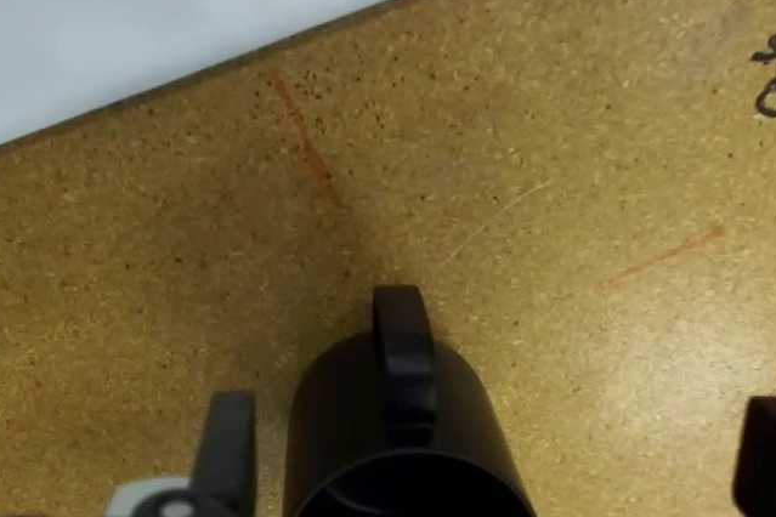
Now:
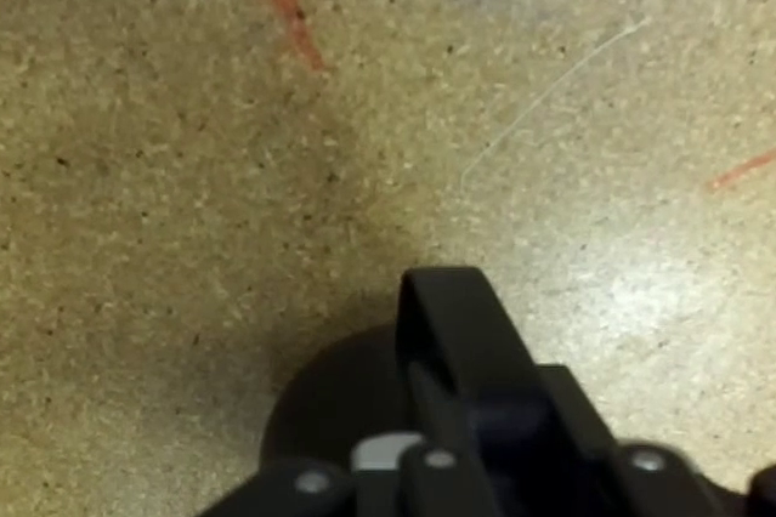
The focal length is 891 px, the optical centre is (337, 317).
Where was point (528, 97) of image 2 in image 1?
[474, 227]
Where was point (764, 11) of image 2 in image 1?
[628, 176]
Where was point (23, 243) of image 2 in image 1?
[151, 309]
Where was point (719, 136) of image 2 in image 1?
[605, 253]
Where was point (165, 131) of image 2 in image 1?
[243, 243]
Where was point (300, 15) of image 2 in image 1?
[328, 176]
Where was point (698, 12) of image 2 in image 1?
[584, 177]
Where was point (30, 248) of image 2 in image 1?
[156, 312]
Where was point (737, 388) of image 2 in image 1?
[633, 424]
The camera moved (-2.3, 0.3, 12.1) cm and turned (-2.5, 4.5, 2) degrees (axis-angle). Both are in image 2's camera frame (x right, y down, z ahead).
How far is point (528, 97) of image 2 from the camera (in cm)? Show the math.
Same point in image 1: (474, 227)
Lens distortion: small
Without the rotation = (474, 227) rotated by (2.5, -4.5, -2) degrees = (400, 185)
Disparity in x = 400 − 528 = -128 px
Pixels from centre = 400 − 337 = 63 px
Depth = (focal length × move right − pixels from centre × move ahead) ÷ disparity = (891 × (-2.3) − 63 × 12.1) ÷ (-128) = (-2049.3 − 762.3) ÷ (-128) = -2811.6 ÷ (-128) = 22.0 cm
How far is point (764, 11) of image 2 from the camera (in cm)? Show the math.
Same point in image 1: (628, 176)
Lens distortion: small
Without the rotation = (628, 176) rotated by (2.5, -4.5, -2) degrees = (549, 131)
Disparity in x = 549 − 764 = -215 px
Pixels from centre = 549 − 337 = 212 px
Depth = (focal length × move right − pixels from centre × move ahead) ÷ disparity = (891 × (-2.3) − 212 × 12.1) ÷ (-215) = (-2049.3 − 2565.2) ÷ (-215) = -4614.5 ÷ (-215) = 21.5 cm
